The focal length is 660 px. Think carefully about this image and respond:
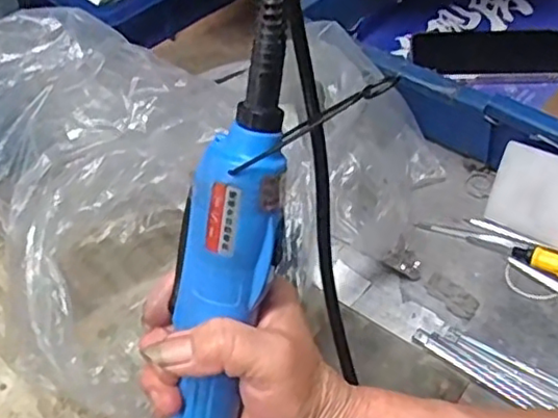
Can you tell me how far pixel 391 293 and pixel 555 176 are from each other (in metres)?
0.140

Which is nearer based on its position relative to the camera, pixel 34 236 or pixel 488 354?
pixel 34 236

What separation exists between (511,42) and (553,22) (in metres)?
0.084

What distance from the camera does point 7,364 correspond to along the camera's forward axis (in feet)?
1.499

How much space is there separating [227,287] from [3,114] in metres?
0.229

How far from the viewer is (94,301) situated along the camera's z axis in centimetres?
48.7

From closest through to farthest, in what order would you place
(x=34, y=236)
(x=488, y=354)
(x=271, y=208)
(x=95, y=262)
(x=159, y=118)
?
(x=271, y=208) < (x=34, y=236) < (x=488, y=354) < (x=159, y=118) < (x=95, y=262)

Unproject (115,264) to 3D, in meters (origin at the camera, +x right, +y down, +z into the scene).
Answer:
(-0.122, 0.042, 0.508)

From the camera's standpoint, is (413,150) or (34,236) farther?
(413,150)

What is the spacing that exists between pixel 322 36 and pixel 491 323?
0.799 feet

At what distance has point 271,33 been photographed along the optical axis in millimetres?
251

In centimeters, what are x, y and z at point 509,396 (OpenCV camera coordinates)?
(14.1, 11.5, 38.8)

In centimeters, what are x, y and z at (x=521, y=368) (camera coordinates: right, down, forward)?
(15.2, 10.1, 39.9)

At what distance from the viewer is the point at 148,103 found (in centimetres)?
45.2

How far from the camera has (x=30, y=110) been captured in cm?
43.5

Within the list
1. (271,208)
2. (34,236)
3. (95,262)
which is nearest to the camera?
(271,208)

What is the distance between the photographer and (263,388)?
28.3 centimetres

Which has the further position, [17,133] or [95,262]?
[95,262]

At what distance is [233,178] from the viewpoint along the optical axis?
0.857 ft

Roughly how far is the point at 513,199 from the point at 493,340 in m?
0.109

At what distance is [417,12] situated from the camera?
66.2 cm

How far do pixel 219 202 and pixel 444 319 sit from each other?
0.228 metres

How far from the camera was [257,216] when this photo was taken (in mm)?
268
